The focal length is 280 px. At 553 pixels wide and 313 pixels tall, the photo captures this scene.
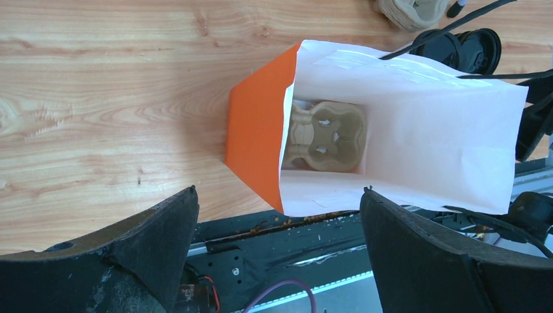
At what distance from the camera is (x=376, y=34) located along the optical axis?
489 mm

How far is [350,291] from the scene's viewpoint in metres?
0.522

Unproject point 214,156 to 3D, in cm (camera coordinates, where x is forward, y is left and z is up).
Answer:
(41.9, 10.0, 0.4)

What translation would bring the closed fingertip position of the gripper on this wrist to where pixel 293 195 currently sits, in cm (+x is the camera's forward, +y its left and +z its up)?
(7.8, -1.1, -1.2)

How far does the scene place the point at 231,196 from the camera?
1.422 ft

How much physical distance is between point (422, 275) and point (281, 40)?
16.36 inches

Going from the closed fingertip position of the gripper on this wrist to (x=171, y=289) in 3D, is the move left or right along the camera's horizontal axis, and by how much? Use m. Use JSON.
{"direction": "left", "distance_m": 0.042}

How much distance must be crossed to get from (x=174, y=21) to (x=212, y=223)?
30.0 centimetres

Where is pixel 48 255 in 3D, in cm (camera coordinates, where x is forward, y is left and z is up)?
(6.0, 5.0, -2.1)

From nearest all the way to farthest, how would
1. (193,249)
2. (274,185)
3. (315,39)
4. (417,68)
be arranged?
(274,185), (417,68), (193,249), (315,39)

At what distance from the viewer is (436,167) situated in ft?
1.020

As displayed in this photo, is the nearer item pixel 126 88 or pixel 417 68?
pixel 417 68

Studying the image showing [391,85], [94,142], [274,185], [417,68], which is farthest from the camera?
[94,142]

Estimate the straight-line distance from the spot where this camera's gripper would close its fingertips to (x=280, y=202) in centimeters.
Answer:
2.7

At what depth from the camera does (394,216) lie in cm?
10.4

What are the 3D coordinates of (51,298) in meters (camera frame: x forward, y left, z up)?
(0.055, 0.045, -0.027)

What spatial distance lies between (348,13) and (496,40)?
0.261m

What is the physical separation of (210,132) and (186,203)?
0.299m

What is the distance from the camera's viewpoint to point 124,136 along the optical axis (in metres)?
0.378

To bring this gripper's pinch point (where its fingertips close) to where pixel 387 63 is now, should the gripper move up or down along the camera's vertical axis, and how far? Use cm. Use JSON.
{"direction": "up", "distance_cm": 8.8}

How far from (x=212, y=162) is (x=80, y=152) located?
169 millimetres

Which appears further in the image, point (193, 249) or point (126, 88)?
point (193, 249)

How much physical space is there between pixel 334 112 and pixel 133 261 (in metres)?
0.387

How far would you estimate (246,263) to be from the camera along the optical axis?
17.72 inches

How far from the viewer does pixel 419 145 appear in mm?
335

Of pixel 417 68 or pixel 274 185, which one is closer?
pixel 274 185

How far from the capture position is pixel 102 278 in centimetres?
6.7
